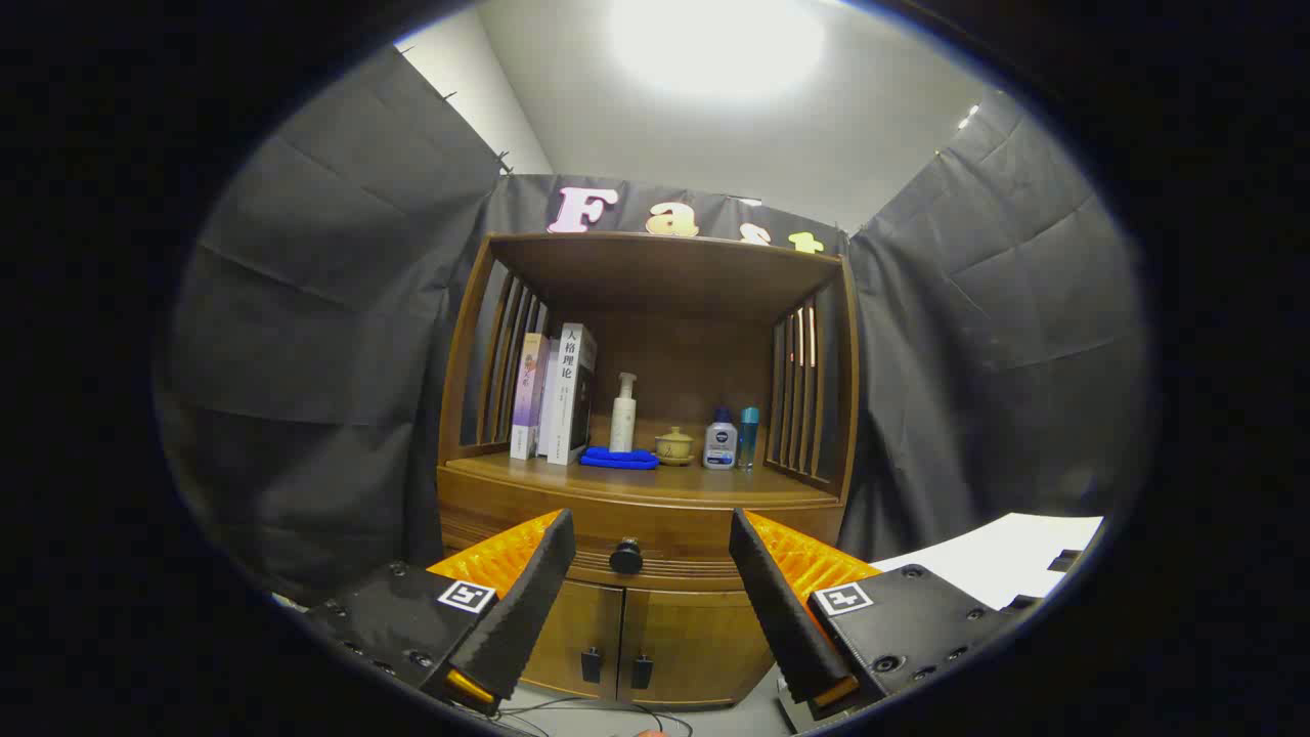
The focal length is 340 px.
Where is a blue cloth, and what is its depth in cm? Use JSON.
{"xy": [619, 458], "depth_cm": 56.5}
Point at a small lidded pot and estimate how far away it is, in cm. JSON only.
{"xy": [674, 445], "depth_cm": 63.0}
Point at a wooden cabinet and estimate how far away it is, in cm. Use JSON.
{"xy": [645, 491], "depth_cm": 40.4}
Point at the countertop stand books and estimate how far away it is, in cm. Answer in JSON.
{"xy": [563, 396], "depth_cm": 54.1}
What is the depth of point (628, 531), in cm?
35.3
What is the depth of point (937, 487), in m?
0.740
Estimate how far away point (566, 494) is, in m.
0.362
